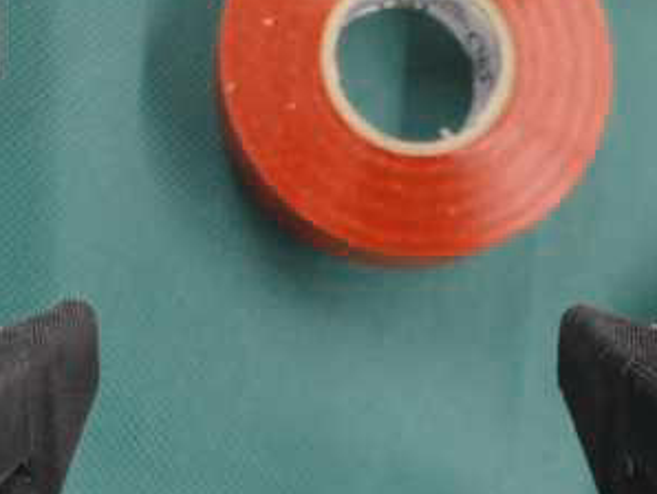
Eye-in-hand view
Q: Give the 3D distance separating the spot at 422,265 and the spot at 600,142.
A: ~4.9 cm
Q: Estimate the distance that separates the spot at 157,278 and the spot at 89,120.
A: ~3.3 cm
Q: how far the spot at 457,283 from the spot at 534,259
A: ~1.6 cm
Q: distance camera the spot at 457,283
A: ~27.3 cm
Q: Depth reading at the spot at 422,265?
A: ~26.3 cm
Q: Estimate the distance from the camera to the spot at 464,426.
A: ~26.9 cm
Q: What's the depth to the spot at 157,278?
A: ~26.4 cm
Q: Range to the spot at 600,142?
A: ~28.3 cm
